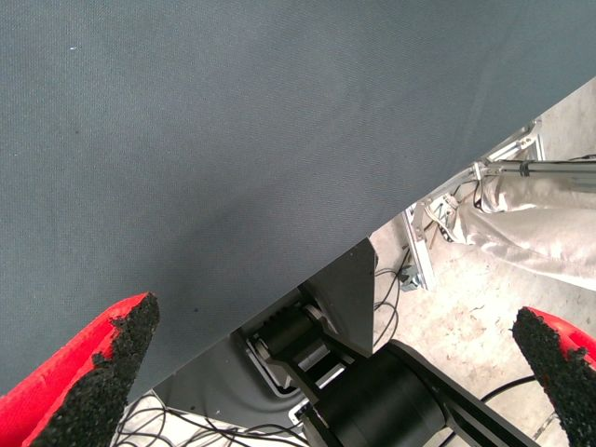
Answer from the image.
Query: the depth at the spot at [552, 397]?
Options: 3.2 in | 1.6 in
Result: 3.2 in
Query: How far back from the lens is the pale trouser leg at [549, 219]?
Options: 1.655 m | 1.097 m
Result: 1.097 m
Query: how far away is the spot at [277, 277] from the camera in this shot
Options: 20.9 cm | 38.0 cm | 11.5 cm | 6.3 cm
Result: 20.9 cm
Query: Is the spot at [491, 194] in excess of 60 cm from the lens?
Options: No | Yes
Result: Yes
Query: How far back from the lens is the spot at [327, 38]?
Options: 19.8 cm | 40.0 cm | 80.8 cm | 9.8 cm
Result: 19.8 cm
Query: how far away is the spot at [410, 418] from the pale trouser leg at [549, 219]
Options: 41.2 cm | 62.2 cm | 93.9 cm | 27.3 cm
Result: 93.9 cm
